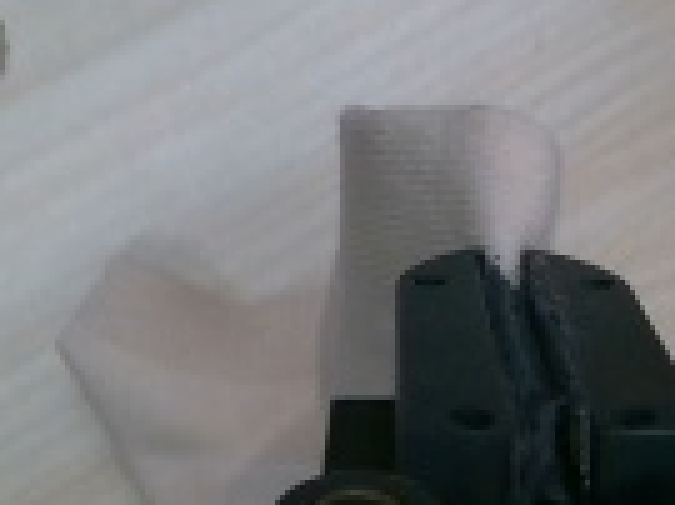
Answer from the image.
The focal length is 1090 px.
measured depth of pixel [657, 247] (cm) = 23
range to pixel [132, 22] (cm) = 25
pixel [42, 107] range from camera (cm) = 25
d(pixel [657, 247], pixel [172, 72]) (cm) = 11
pixel [172, 72] observed depth (cm) = 24
straight-line distance pixel [302, 102] to pixel [132, 22] (cm) = 4
